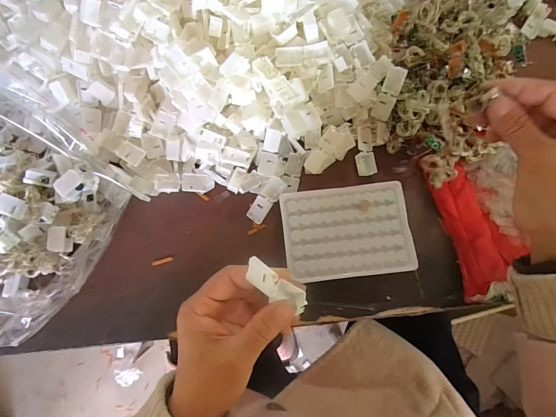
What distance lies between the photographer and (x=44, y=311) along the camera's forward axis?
0.28 meters

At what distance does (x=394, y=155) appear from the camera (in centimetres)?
39.1

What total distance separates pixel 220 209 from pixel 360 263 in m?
0.17

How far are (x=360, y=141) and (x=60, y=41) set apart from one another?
32.4 cm

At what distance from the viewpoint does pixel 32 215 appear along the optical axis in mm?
316

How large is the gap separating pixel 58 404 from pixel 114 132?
1029 millimetres

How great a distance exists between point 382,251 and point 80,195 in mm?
315

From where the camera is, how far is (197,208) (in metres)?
0.38

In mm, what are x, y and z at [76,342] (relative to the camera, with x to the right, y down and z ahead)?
(-206, 138, 339)

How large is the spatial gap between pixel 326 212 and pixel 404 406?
251 mm

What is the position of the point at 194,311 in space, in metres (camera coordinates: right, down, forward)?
(-0.061, 0.075, 0.241)

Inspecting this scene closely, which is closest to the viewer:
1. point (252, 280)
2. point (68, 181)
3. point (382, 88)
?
point (252, 280)

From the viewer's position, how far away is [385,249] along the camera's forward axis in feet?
1.12

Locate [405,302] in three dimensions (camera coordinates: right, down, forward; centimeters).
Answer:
(13.4, 9.9, 34.9)

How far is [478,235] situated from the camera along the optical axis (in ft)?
1.18

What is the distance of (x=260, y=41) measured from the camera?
35.7 centimetres

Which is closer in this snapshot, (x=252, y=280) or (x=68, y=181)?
(x=252, y=280)

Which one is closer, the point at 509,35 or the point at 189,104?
the point at 189,104

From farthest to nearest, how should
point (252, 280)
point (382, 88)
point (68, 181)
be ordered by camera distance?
point (382, 88) > point (68, 181) > point (252, 280)

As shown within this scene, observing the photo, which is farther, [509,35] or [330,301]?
[509,35]

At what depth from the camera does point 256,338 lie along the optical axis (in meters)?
0.23

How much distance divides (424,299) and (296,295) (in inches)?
6.79

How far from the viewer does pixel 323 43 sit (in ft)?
1.09
